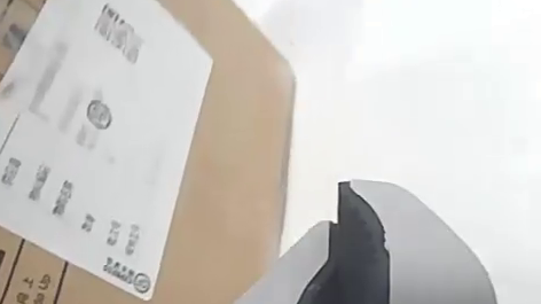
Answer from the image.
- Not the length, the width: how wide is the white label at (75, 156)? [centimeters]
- Around 7.2 centimeters across.
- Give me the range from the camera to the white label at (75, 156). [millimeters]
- Roughly 182 millimeters.
